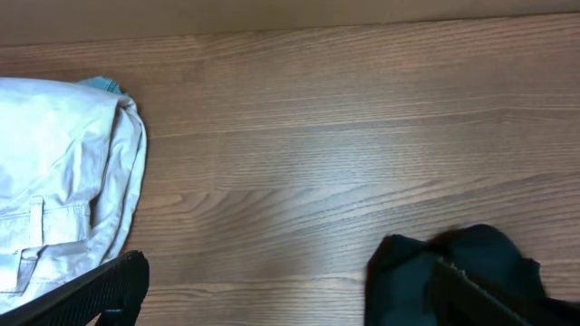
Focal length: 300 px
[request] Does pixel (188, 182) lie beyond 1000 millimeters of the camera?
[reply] no
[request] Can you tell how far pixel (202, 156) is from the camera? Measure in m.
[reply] 0.432 meters
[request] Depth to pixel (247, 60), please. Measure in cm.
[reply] 45.9 centimeters
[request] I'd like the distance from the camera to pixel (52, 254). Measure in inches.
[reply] 13.2 inches
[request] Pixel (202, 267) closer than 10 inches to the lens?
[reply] no
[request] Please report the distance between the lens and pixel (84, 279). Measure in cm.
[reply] 7.1 centimeters
